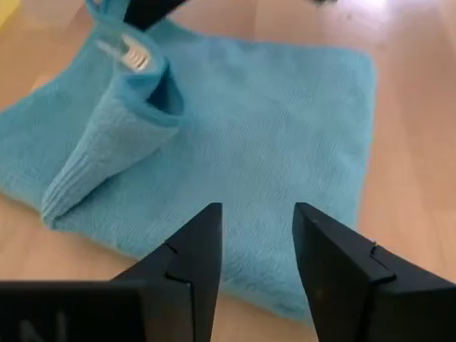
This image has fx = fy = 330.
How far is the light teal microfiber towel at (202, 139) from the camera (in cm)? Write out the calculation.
True span ~ 18.4 cm
Edge pixels: (52, 82), (359, 199)
Apparent span = sqrt((359 - 52)**2 + (199 - 82)**2) = 329 px
Depth = focal length * true span / apparent span = 330 * 18.4 / 329 = 18.5 cm
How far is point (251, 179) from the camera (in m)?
0.161
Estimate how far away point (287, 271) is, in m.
0.134
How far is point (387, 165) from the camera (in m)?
0.179
